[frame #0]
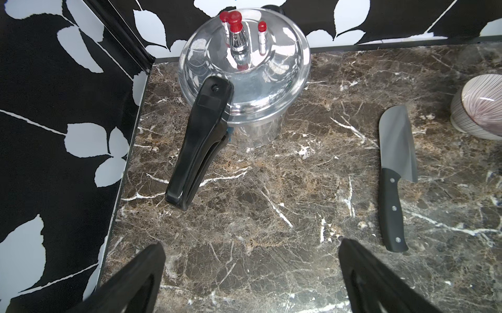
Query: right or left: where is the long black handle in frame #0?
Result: Right
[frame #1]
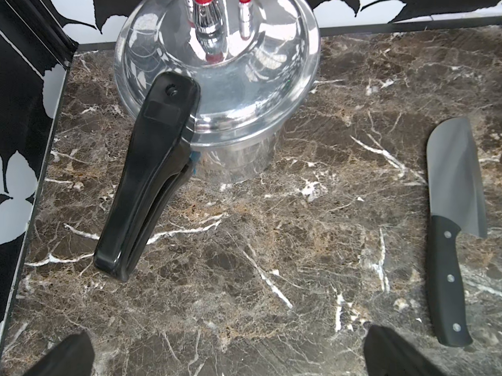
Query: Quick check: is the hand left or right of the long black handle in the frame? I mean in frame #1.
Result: Left
